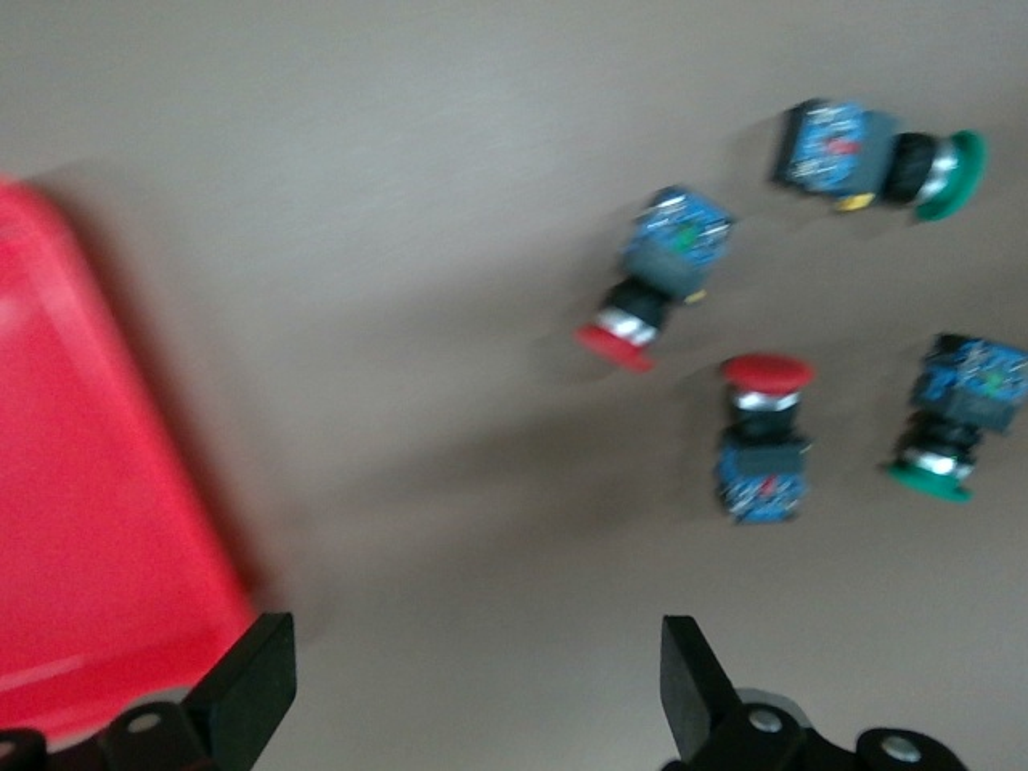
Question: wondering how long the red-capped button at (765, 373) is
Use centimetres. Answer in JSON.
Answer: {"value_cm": 4.0}

